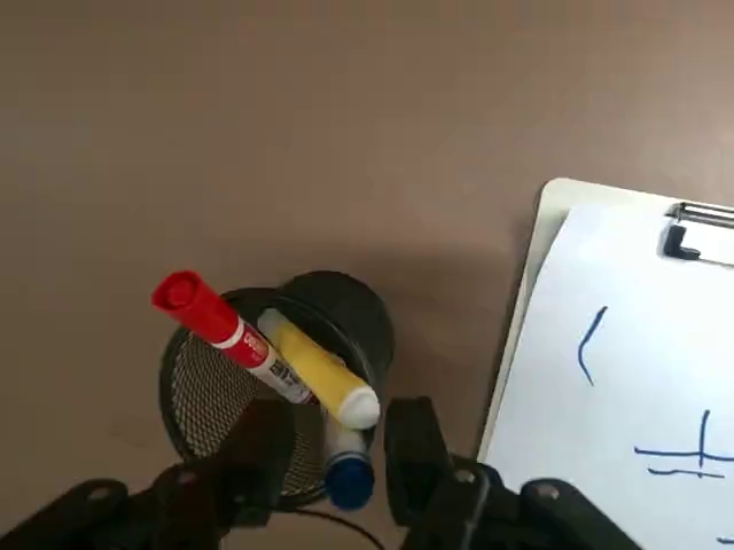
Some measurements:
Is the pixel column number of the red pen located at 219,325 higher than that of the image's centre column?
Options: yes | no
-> no
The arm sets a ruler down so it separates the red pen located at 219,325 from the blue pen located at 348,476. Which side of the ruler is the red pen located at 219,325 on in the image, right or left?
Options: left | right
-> left
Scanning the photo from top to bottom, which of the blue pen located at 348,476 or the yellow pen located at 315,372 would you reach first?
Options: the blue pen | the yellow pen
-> the yellow pen
